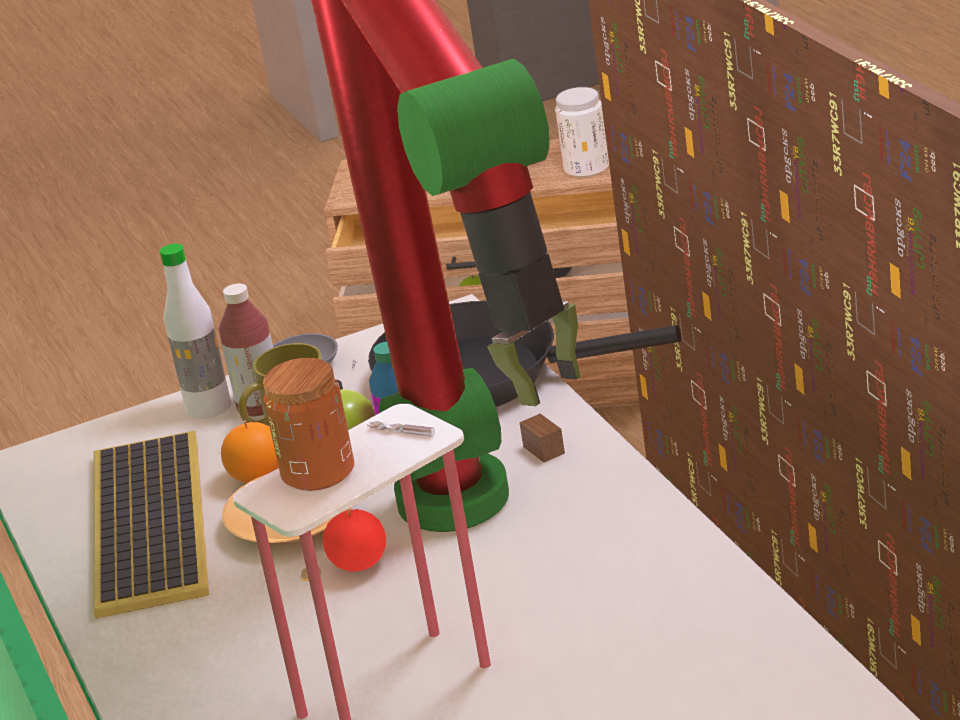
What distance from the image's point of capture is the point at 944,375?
94.36 inches

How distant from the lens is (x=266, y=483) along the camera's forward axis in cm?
218.4

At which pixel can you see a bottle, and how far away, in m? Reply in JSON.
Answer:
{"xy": [192, 340], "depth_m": 2.827}

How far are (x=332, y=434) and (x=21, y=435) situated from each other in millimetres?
2382

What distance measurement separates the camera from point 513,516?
8.467 ft

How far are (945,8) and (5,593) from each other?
430.7 cm

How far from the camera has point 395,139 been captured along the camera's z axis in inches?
94.62

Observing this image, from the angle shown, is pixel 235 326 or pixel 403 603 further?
pixel 235 326

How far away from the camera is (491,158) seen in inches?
80.79

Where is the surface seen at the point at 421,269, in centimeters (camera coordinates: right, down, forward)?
(-6.4, -9.9, 246.2)

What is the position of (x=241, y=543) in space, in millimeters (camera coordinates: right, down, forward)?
(-278, 214, 2613)

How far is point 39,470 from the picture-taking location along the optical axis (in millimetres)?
2828

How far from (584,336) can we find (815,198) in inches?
54.81

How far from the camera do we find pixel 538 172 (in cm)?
402.0

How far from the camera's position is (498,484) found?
2582 mm

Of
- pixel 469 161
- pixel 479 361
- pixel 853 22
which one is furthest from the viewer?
pixel 853 22

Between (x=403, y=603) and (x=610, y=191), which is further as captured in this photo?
(x=610, y=191)

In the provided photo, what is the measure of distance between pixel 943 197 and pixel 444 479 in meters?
0.660
